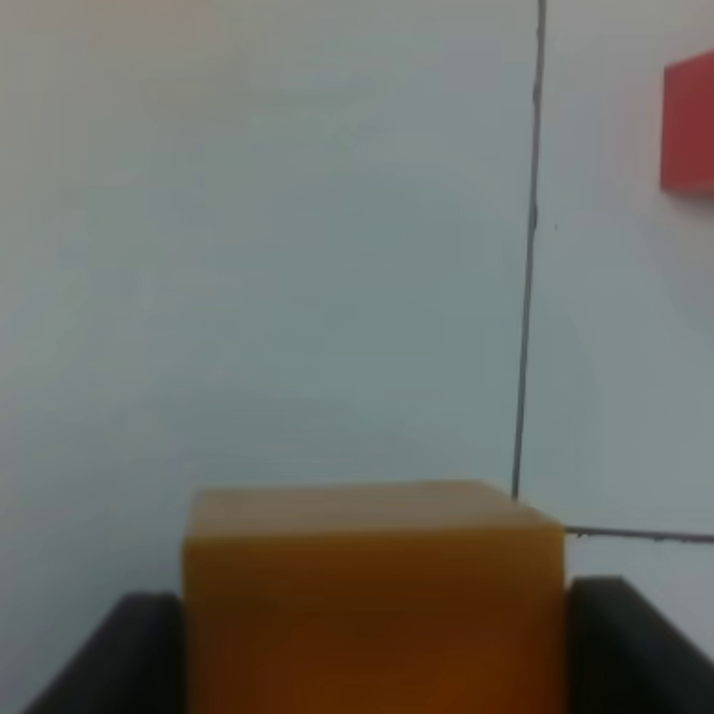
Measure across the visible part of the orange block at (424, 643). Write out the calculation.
Actual size ~ 4.2 cm
Edge pixels: (189, 648), (562, 641)
Apparent size = sqrt((562 - 189)**2 + (648 - 641)**2) = 373 px
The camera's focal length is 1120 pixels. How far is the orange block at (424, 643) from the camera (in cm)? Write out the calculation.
Depth = focal length * actual size / apparent size = 1120 * 4.2 / 373 = 12.6 cm
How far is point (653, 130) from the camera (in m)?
0.368
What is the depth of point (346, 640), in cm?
12.4
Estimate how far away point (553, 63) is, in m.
0.350
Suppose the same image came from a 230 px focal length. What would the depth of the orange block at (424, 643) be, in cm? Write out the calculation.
Depth = focal length * actual size / apparent size = 230 * 4.2 / 373 = 2.6 cm
